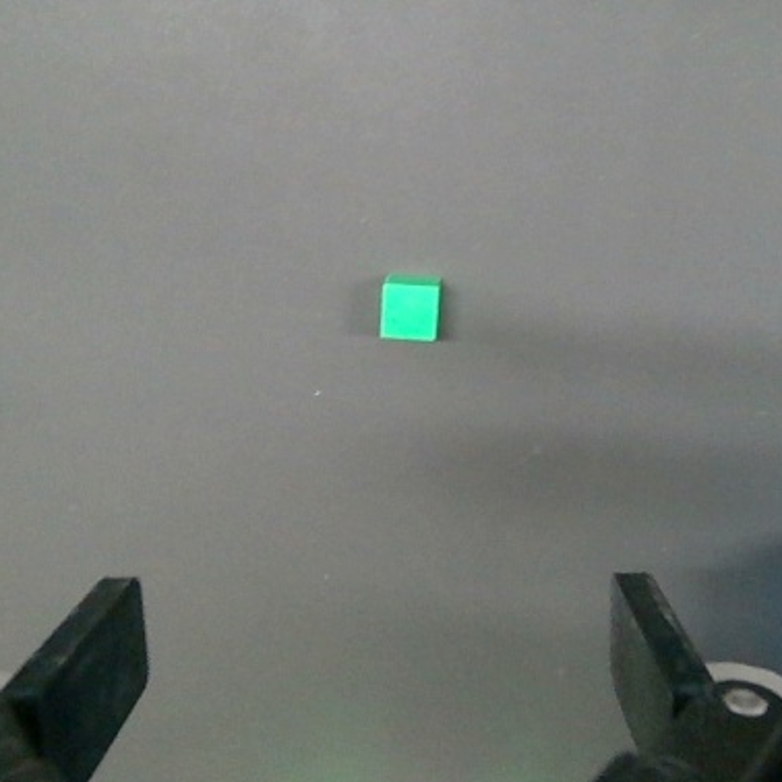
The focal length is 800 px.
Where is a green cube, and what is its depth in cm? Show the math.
Pixel: (412, 296)
Endpoints: (408, 340), (412, 276)
Size in the image = √((412 - 408)² + (340 - 276)²) = 64 px
Actual size ≈ 4.1 cm
Depth = focal length · actual size / size in the image = 800 · 4.1 / 64 = 51.2 cm
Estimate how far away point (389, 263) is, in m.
0.533
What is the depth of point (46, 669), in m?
0.117
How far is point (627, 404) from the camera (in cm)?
55.1
